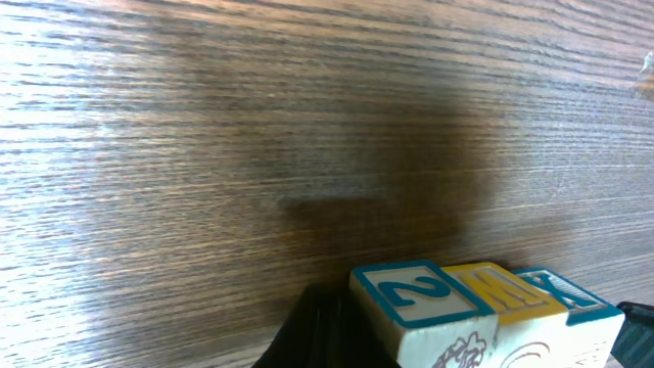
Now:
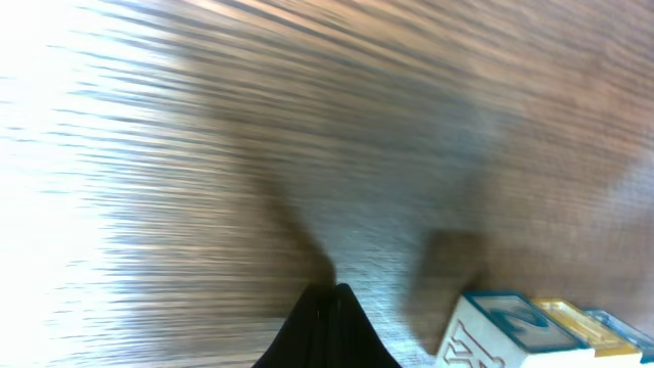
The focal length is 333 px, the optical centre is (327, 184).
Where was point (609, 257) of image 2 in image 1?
[534, 195]
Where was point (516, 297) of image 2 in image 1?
[424, 267]
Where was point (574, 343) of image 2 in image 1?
[473, 311]
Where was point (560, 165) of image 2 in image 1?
[437, 98]
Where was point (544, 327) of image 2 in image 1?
[443, 297]
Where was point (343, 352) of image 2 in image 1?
on the gripper
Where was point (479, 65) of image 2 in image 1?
out of view
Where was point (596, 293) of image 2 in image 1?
[531, 239]
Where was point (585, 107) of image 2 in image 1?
[447, 23]
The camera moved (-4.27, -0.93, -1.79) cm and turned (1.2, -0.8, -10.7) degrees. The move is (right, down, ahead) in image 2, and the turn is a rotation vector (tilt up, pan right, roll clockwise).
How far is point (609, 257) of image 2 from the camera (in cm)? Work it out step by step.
Match in image 1: (534, 195)
Lens distortion: small
With the camera's turn undone = (534, 195) rotated by (-1.2, 0.8, 10.7) degrees = (535, 241)
Shift in x = 535 − 609 = -74 px
Pixels from centre = 535 − 327 = 208 px
Depth = (focal length × move right − pixels from centre × move ahead) ÷ shift = (333 × (-4.27) − 208 × (-1.79)) ÷ (-74) = (-1421.91 − (-372.32)) ÷ (-74) = -1049.59 ÷ (-74) = 14.2 cm
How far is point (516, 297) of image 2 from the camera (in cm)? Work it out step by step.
Match in image 1: (424, 267)
Lens distortion: small
With the camera's turn undone = (424, 267) rotated by (-1.2, 0.8, 10.7) degrees = (412, 292)
Shift in x = 412 − 516 = -104 px
Pixels from centre = 412 − 327 = 85 px
Depth = (focal length × move right − pixels from centre × move ahead) ÷ shift = (333 × (-4.27) − 85 × (-1.79)) ÷ (-104) = (-1421.91 − (-152.15)) ÷ (-104) = -1269.76 ÷ (-104) = 12.2 cm
